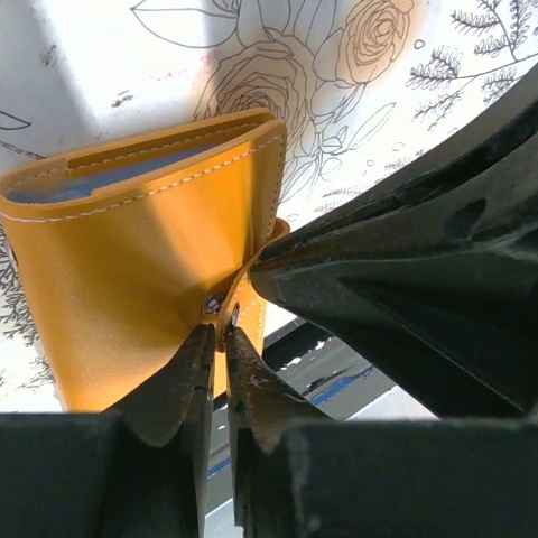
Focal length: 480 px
Question: Lateral shift needed to align the end effector with the wallet at (141,223)?
Answer: 0.7 inches left

Question: In this picture, how far from the camera is the wallet at (141,223)?
Answer: approx. 4.4 inches

